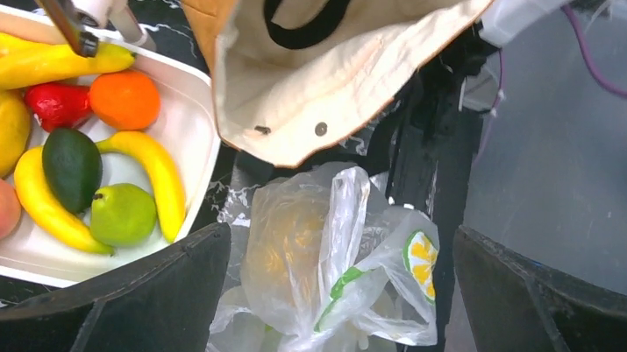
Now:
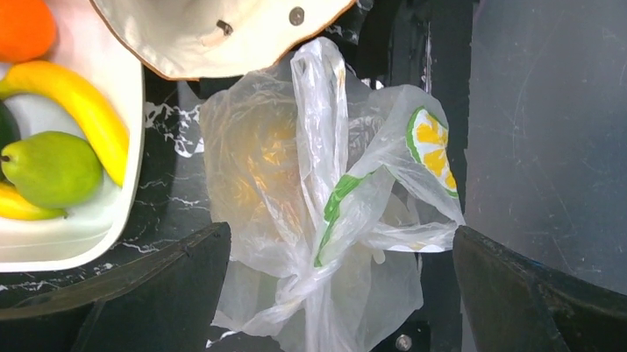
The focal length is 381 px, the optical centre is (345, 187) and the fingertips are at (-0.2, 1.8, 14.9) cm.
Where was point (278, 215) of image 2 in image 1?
[296, 285]
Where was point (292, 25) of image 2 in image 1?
[316, 135]
